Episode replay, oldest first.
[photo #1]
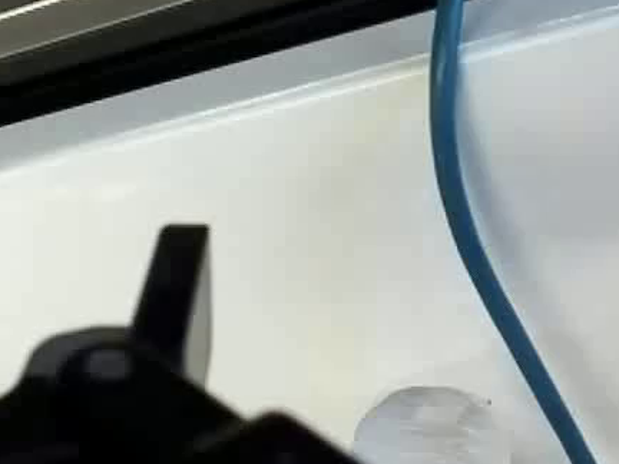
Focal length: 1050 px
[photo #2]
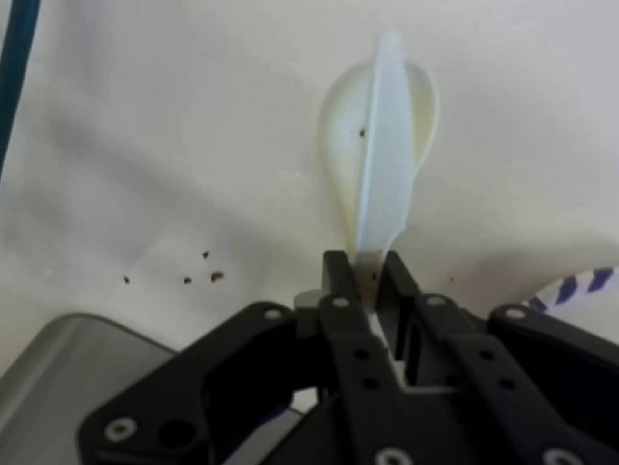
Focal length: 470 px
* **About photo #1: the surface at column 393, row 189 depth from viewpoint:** 14.5 inches
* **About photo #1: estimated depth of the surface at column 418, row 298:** 15.7 inches
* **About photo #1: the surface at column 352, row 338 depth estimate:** 16.4 inches
